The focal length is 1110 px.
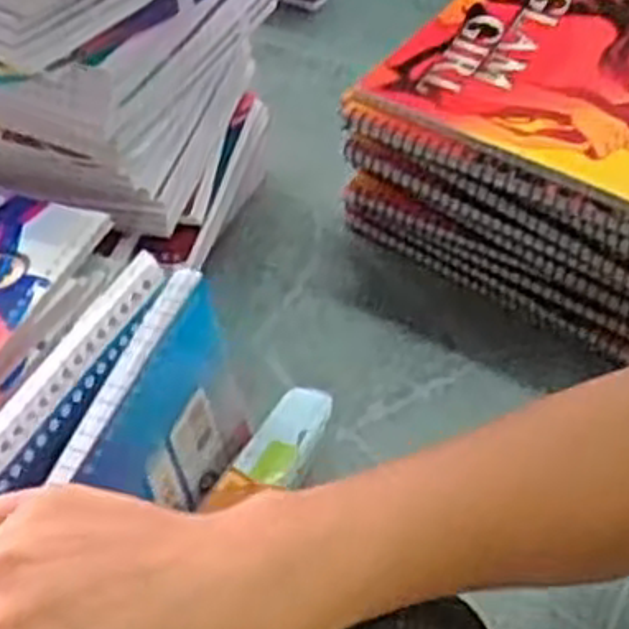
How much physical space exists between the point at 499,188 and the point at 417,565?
270 mm

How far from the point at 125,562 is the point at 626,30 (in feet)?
1.397

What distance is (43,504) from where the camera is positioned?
12.08 inches

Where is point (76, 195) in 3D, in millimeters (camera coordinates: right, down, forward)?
(-118, -59, 558)

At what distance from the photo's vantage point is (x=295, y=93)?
2.484 ft

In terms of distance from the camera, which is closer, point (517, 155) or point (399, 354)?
point (517, 155)

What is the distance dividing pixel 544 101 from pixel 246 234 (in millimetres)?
190

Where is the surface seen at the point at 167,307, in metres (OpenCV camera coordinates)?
(-0.049, -0.002, 0.374)

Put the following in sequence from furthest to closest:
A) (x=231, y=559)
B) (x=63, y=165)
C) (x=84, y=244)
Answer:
(x=63, y=165) > (x=84, y=244) > (x=231, y=559)

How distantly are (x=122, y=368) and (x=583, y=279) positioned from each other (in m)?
0.274

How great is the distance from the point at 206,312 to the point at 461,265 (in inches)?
5.57

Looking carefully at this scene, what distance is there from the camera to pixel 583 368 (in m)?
0.583

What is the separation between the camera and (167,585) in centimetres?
28.2

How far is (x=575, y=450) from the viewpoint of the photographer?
0.349 metres

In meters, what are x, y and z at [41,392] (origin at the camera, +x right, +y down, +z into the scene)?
(-0.089, 0.026, 0.365)

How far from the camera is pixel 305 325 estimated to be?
61.0 cm

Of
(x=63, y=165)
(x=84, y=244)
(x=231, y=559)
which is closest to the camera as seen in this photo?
(x=231, y=559)

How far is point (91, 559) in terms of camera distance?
0.940 ft

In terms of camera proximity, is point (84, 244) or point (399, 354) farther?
point (399, 354)

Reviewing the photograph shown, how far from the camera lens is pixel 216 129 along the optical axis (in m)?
0.598

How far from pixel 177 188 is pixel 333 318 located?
0.112 m

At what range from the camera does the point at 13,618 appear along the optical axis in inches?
10.60
